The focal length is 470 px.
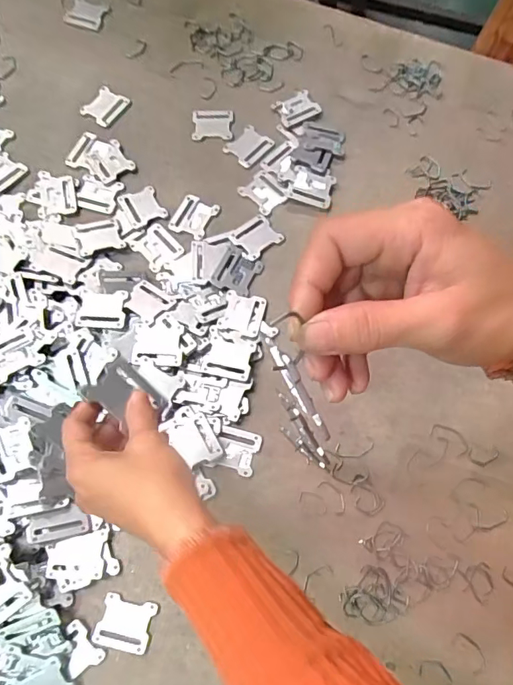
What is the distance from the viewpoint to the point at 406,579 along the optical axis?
1.276 feet

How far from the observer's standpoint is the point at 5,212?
601 millimetres

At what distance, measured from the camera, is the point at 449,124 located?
2.053 feet

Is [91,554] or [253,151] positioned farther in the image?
[253,151]

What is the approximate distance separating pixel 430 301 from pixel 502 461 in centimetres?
33.7

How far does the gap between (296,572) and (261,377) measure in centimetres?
19.9

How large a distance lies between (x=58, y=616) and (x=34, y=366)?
230mm

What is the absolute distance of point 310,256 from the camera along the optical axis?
18.9 centimetres

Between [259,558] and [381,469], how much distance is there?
22.1cm

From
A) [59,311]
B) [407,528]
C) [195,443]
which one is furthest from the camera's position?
[59,311]

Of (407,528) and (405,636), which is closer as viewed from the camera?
(405,636)

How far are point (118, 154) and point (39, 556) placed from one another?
1.513 feet

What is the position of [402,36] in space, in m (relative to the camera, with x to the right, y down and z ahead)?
(0.203, -0.388, 0.689)

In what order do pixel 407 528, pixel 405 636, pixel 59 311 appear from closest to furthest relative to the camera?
pixel 405 636 < pixel 407 528 < pixel 59 311

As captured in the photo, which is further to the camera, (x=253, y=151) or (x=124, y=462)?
(x=253, y=151)

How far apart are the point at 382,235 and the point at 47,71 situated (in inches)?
26.55

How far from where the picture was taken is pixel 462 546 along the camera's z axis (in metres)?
0.395

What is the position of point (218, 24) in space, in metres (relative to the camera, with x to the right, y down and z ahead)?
(-0.038, -0.399, 0.718)

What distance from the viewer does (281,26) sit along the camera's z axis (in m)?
0.714

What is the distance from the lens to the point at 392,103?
649mm

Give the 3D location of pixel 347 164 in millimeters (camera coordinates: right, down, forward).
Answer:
(118, -203, 611)

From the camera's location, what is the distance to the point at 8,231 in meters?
0.581

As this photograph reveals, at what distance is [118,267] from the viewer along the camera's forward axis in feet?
1.838
